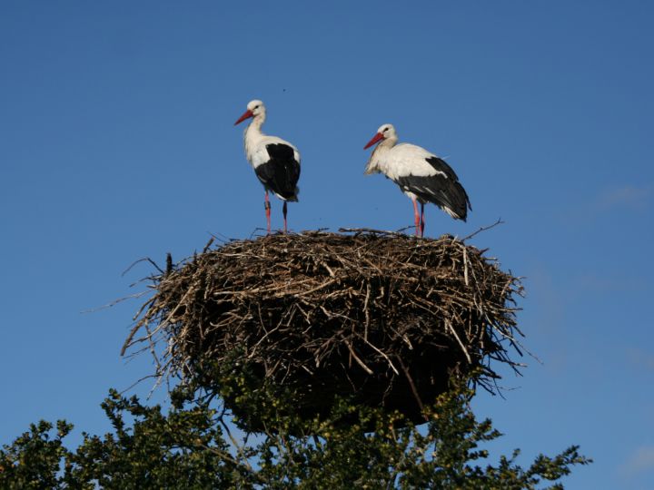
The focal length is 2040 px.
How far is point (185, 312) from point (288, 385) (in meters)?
1.24

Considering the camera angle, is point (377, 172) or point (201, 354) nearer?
point (201, 354)

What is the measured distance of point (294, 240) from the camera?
64.5 ft

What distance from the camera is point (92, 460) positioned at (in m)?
16.6

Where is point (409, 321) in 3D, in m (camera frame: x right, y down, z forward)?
(0.74, 0.69, 18.37)

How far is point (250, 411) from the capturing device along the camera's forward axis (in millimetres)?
16484

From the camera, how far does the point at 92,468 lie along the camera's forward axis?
16531 millimetres

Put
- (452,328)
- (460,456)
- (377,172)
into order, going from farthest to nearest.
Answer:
(377,172), (452,328), (460,456)

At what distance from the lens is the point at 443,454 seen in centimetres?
1477

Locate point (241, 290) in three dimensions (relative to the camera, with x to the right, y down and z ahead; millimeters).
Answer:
(-790, 422, 18766)

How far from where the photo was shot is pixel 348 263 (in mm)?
18500

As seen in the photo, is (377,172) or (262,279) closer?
(262,279)

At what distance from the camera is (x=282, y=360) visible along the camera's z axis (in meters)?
18.6

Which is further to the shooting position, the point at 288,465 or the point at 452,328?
the point at 452,328

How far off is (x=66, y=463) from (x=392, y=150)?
36.6ft

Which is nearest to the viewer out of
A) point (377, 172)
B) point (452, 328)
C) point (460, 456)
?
point (460, 456)

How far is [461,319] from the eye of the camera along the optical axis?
737 inches

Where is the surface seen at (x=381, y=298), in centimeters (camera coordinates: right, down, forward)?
(50, 48, 1837)

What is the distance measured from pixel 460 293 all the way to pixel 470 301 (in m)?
0.18

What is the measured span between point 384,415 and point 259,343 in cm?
129

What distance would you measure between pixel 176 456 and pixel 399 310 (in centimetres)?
340

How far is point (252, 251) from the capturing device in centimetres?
1956

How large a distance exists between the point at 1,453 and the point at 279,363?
9.58ft
